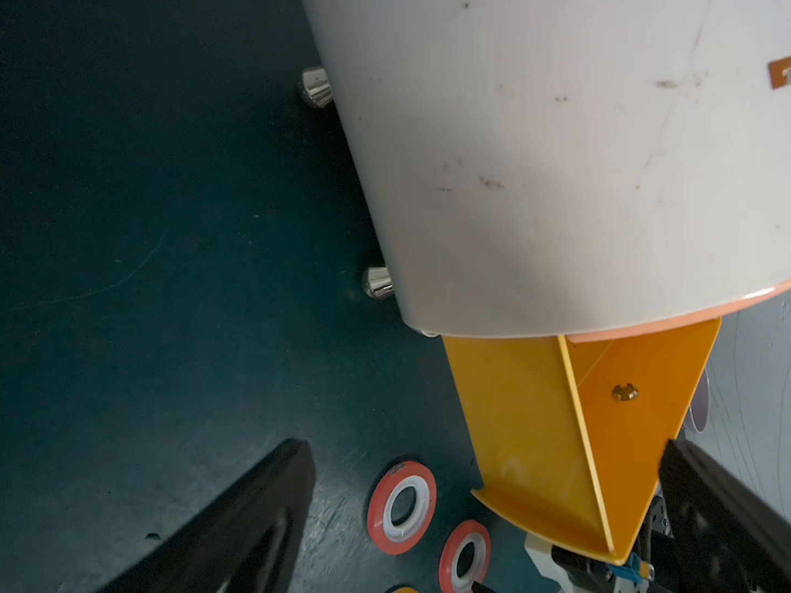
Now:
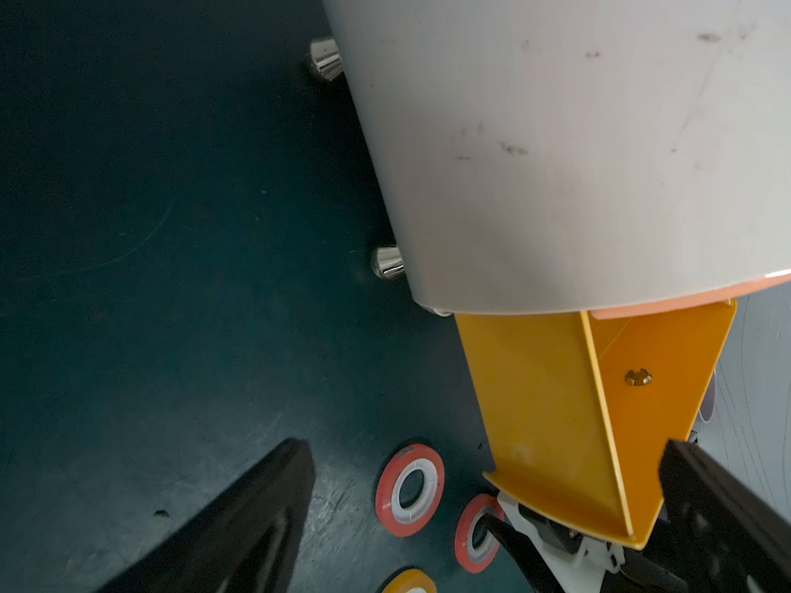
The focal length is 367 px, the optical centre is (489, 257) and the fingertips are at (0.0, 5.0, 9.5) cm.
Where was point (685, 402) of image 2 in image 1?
[669, 416]
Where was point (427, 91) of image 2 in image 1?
[410, 128]
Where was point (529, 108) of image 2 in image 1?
[504, 146]
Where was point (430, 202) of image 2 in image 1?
[415, 230]
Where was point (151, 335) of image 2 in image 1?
[145, 359]
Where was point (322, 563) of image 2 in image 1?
[313, 583]
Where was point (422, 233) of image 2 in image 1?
[409, 258]
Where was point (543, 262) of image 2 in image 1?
[521, 290]
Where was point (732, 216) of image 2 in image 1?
[695, 247]
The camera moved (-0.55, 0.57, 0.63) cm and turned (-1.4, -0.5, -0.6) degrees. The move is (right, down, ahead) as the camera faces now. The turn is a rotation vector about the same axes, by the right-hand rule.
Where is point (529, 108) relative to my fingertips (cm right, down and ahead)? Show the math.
Match in image 1: (504, 146)
Lens distortion: small
With the camera's turn undone = (504, 146) rotated by (1.4, 0.5, 0.6) degrees = (509, 136)
Shift in y = 136 - 108 = 28 px
Pixels from centre = 136 - 257 = -121 px
Depth = (focal length * move down - pixels from centre * move ahead) / shift = (367 * 0.57 - (-121) * 0.63) / 28 = (209.19 - (-76.23)) / 28 = 285.42 / 28 = 10.2 cm
Right of the camera: about 1.1 cm
Down from the camera: about -3.9 cm
Offset = (right, down, depth) - fingertips = (1.1, -3.9, 10.2) - (0.0, 5.0, 9.5) = (1.1, -8.9, 0.7) cm
Is that point where the fingertips would close? no
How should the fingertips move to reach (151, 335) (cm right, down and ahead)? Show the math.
Match in image 1: (145, 359)
Lens distortion: small, but non-square pixels can throw off triangulation
Estimated depth: about 16.9 cm
Right of the camera: about -15.6 cm
Down from the camera: about 3.4 cm
Offset = (right, down, depth) - fingertips = (-15.6, 3.4, 16.9) - (0.0, 5.0, 9.5) = (-15.6, -1.6, 7.4) cm
Is that point where the fingertips would close? no
